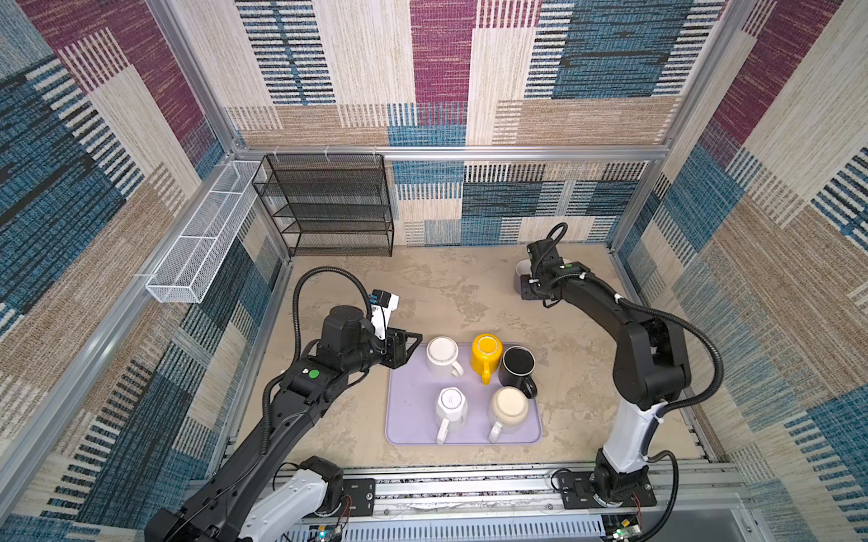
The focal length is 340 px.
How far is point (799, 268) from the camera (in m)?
0.625
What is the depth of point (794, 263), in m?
0.635
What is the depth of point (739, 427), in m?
0.763
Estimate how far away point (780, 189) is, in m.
0.659
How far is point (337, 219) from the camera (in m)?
1.170
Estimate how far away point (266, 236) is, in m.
1.146
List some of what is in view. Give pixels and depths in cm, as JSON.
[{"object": "cream upside-down mug", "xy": [509, 405], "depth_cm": 78.8}, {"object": "white upside-down mug", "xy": [441, 353], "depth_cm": 88.6}, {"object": "black mesh wire shelf", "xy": [322, 204], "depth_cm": 112.6}, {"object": "black ceramic mug", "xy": [518, 362], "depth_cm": 84.8}]
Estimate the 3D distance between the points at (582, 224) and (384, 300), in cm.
85.8
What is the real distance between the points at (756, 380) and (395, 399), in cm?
80.2
